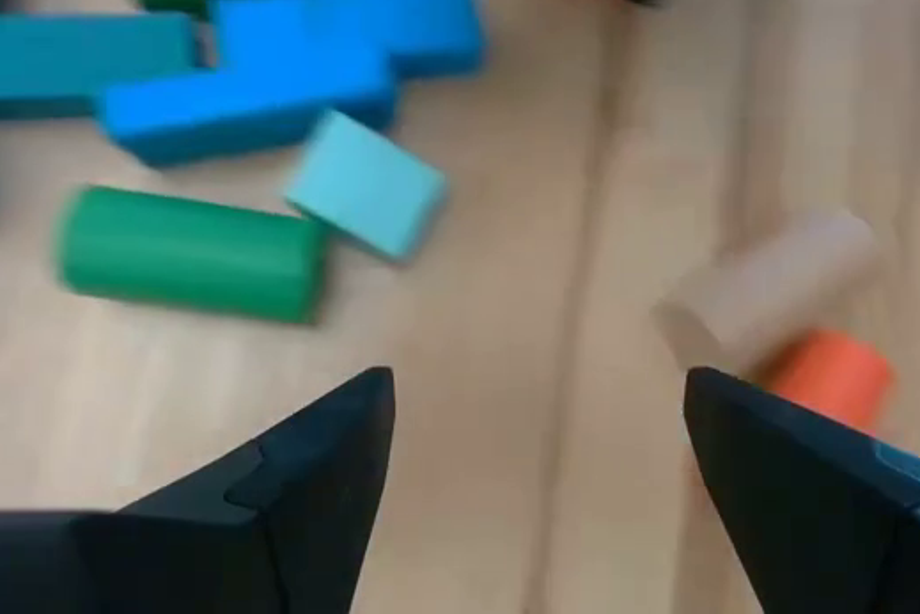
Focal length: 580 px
The horizontal offset in the image from the tool tip to the light blue cube at pixel column 362, row 185 is 0.044 meters left.
Going by the hand-eye camera, the hand must shift toward the green cylinder up.
The left-right offset of the green cylinder with respect to the end effector is 0.084 meters left.
